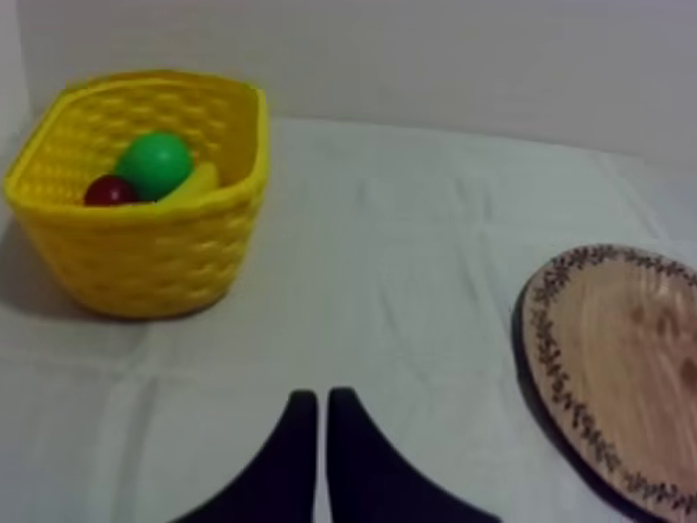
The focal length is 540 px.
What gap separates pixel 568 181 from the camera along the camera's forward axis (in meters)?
0.57

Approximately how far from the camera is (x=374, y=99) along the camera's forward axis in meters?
0.62

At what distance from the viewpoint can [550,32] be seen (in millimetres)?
558

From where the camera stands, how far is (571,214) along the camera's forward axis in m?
0.52

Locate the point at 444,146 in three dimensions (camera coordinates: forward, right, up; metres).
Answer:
(0.609, 0.112, 0.133)

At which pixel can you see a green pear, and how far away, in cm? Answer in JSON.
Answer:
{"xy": [155, 162], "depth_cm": 41.8}

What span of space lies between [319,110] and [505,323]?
1.188ft

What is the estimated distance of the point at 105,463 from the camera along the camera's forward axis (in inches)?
11.29

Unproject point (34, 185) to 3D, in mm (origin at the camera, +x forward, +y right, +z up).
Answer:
(343, -229, 57)

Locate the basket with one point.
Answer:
(142, 195)

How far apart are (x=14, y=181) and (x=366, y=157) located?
36.7 centimetres

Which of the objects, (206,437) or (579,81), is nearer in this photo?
(206,437)

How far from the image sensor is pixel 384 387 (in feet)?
1.15

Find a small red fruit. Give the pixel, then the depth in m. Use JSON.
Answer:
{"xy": [109, 192], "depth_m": 0.393}

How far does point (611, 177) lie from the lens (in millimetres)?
592

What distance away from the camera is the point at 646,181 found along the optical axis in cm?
59.4

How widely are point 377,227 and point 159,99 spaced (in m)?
0.23

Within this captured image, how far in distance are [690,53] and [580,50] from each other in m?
0.16

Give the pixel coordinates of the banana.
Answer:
(192, 184)

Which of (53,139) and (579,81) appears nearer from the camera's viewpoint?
(53,139)

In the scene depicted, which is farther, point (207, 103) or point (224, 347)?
point (207, 103)
